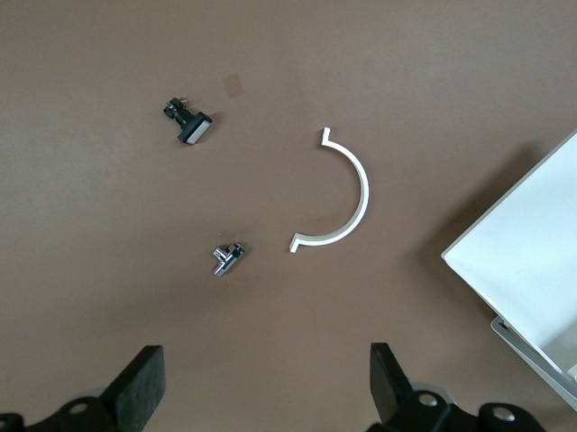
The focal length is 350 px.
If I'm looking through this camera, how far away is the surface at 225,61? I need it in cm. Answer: 49.7 centimeters.
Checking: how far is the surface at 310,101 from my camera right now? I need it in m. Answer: 0.510 meters.
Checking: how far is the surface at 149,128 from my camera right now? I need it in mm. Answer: 516 millimeters.
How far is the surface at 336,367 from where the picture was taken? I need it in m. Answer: 0.602 meters.
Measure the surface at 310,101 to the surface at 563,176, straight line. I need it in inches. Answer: 13.9 inches.
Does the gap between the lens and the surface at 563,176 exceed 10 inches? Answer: Yes.
